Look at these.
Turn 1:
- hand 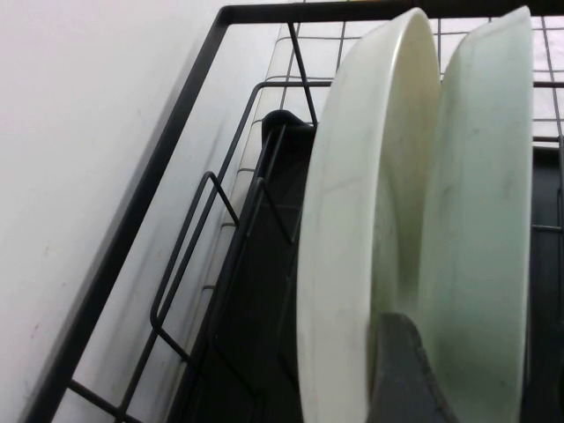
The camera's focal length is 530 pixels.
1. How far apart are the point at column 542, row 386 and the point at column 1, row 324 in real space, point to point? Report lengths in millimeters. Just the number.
256
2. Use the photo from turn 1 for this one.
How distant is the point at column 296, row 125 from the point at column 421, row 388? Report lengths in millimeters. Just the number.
342
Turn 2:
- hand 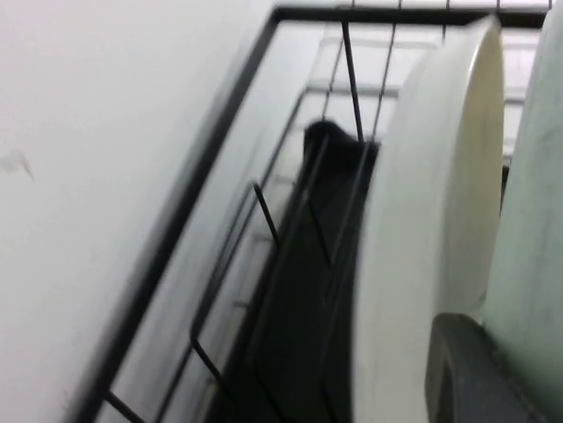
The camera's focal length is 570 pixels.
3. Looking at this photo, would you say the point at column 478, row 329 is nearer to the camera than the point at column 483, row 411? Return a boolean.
False
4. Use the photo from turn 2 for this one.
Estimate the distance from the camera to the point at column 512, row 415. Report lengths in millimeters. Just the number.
77
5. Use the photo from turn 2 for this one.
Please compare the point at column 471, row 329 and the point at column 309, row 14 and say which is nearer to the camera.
point at column 471, row 329
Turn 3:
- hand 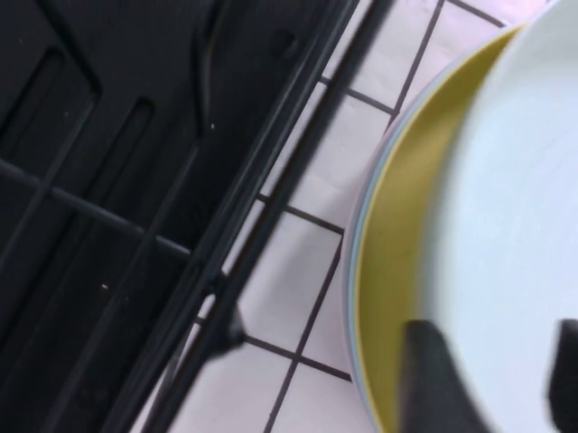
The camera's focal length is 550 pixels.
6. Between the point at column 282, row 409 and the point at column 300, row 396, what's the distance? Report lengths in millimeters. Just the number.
9
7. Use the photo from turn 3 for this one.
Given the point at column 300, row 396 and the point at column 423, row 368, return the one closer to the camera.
point at column 423, row 368
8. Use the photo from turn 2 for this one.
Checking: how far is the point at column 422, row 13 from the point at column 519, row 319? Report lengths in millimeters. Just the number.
248
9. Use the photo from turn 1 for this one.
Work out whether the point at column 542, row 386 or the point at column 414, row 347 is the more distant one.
point at column 542, row 386
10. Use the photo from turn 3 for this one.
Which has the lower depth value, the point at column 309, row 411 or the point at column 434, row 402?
point at column 434, row 402
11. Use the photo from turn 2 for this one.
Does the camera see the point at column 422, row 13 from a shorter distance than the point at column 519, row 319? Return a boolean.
False
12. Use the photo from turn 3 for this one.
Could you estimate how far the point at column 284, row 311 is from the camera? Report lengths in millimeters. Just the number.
235
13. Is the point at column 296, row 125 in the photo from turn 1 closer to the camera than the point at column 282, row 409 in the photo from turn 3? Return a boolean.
False
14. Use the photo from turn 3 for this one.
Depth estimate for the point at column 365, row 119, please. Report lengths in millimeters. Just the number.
261
